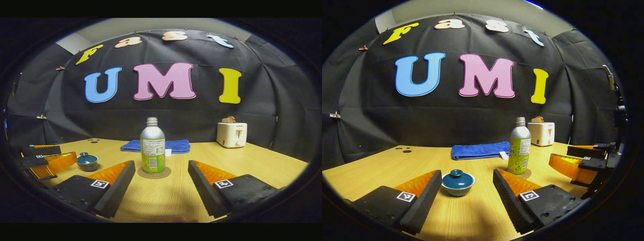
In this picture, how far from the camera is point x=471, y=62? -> ~557 millimeters.
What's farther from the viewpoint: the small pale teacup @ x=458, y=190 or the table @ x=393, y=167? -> The table.
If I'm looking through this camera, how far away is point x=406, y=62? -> ~442 millimeters.
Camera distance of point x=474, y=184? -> ~239 millimeters.
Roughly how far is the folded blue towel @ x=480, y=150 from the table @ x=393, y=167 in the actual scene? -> ~419 millimeters.
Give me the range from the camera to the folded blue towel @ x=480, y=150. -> ~534 millimeters.
